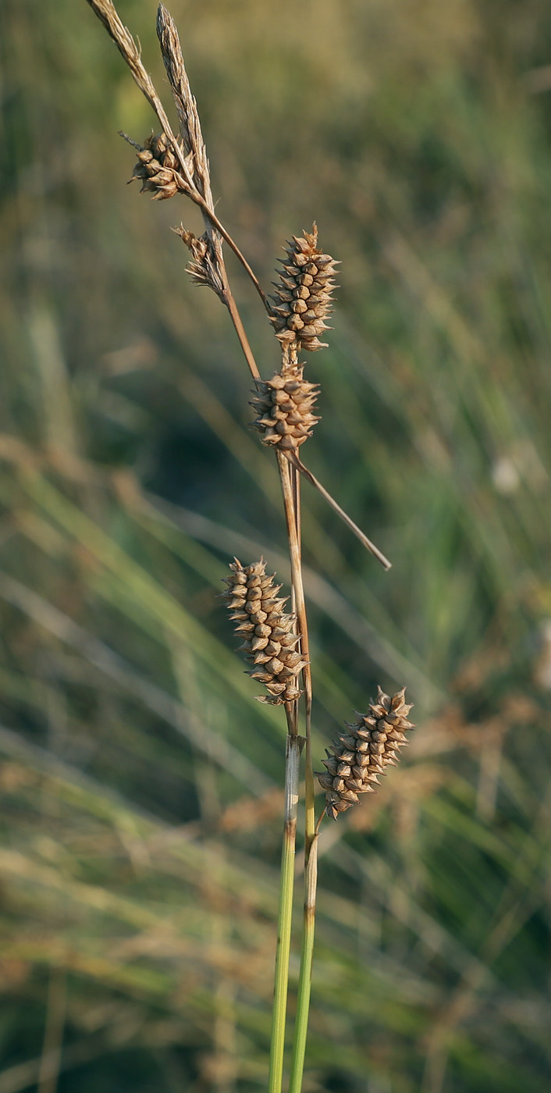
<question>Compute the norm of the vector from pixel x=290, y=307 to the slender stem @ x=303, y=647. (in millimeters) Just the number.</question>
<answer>41</answer>
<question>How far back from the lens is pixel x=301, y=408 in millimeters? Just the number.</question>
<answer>105</answer>
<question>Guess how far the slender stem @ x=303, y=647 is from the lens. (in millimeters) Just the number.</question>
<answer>116</answer>
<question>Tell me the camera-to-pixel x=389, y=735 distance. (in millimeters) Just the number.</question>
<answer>110</answer>
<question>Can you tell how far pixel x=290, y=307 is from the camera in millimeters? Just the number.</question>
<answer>107</answer>
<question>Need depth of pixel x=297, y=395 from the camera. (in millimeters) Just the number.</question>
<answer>105</answer>
